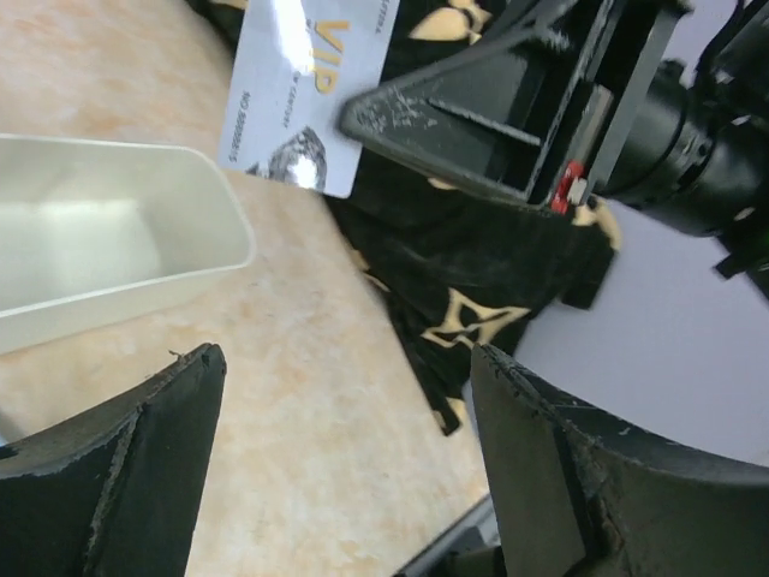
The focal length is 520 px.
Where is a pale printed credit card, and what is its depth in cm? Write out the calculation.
Position in the image: (310, 53)
Opposite edges: (234, 65), (354, 95)
Apparent span = sqrt((354 - 234)^2 + (95 - 65)^2) = 124 px
Real span ≈ 4.5 cm
Distance = focal length * real span / apparent span = 520 * 4.5 / 124 = 18.9 cm
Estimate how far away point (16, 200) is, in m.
0.340
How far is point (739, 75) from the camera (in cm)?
22.0
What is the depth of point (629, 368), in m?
0.761
